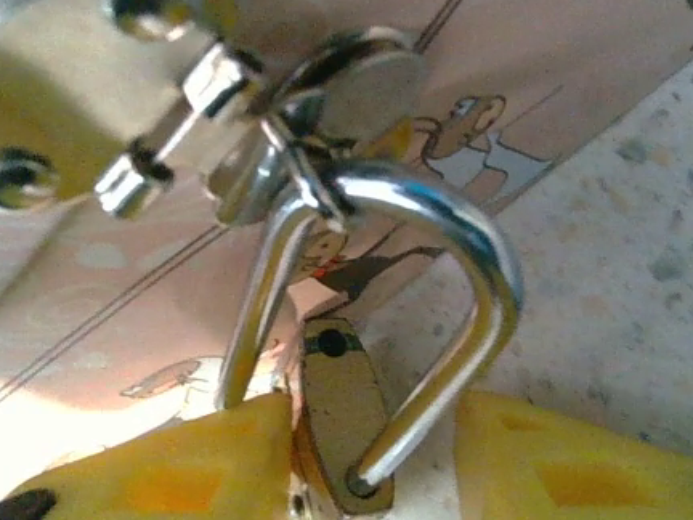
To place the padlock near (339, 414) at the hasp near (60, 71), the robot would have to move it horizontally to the left in the image.
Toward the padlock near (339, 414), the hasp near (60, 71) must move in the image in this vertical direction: down.
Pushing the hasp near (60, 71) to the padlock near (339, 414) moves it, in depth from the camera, farther
